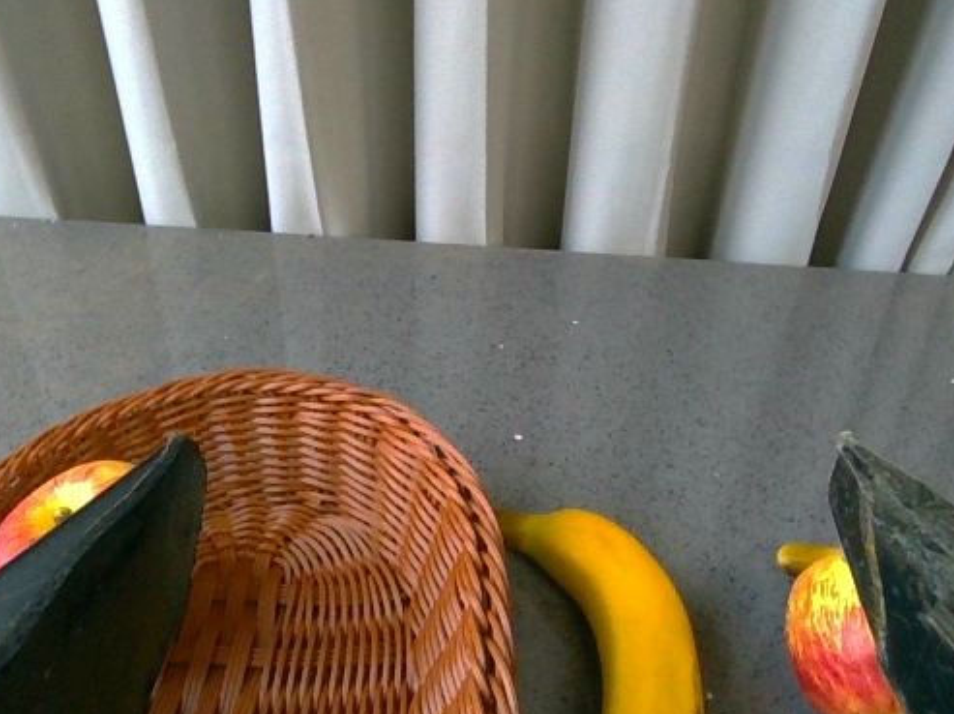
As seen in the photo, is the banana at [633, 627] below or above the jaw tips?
below
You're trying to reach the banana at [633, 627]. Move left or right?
right
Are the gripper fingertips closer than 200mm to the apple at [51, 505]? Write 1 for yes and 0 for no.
0
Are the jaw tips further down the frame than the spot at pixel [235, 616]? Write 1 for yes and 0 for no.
0
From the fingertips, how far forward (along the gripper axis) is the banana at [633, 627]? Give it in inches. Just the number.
5.2
